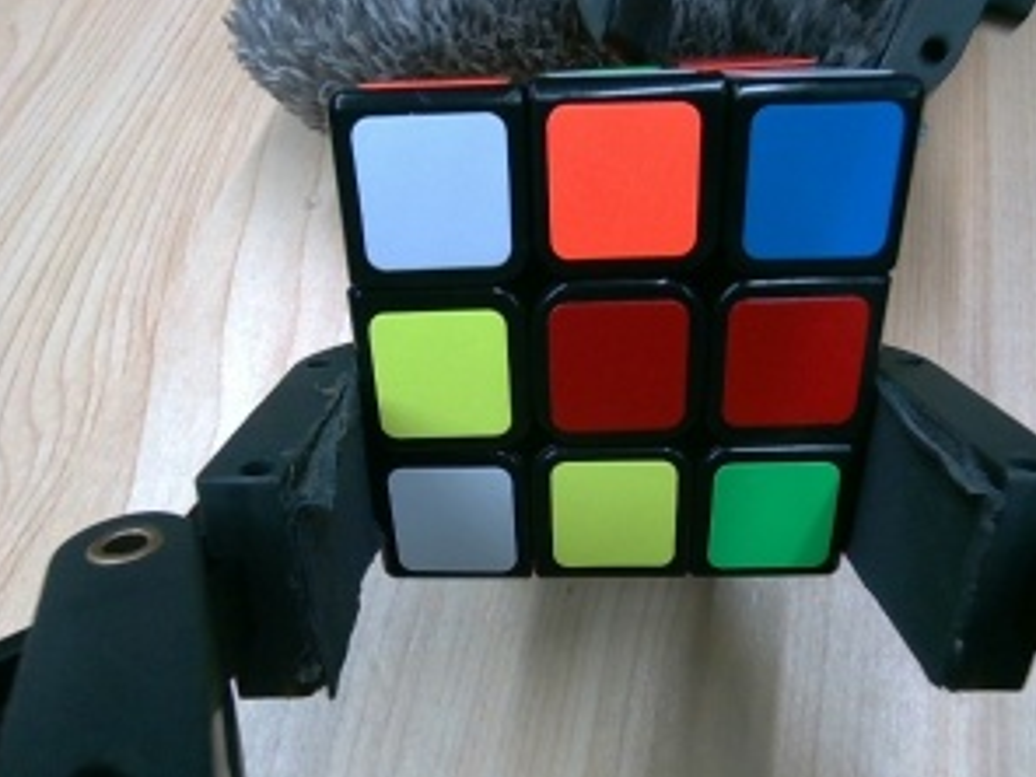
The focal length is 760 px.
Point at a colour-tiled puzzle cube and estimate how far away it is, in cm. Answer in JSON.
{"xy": [624, 229], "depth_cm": 7.8}
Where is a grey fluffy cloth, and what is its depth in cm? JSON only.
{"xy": [323, 40], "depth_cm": 14.9}
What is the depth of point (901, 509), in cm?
8.0
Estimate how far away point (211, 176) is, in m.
0.190
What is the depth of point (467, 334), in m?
0.084
